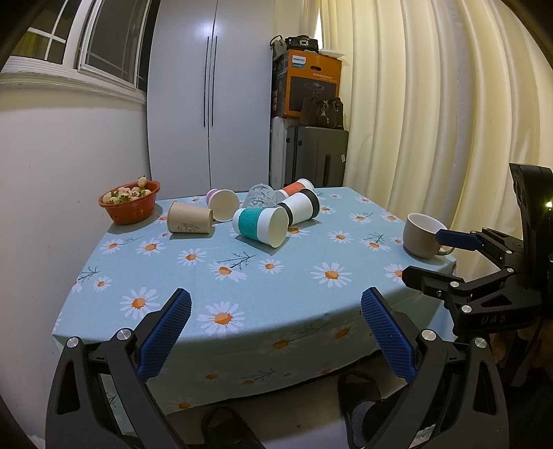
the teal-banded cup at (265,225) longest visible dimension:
10.7 cm
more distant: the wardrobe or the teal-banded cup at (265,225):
the wardrobe
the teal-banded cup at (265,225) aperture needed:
6.1 cm
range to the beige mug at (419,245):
36.2 cm
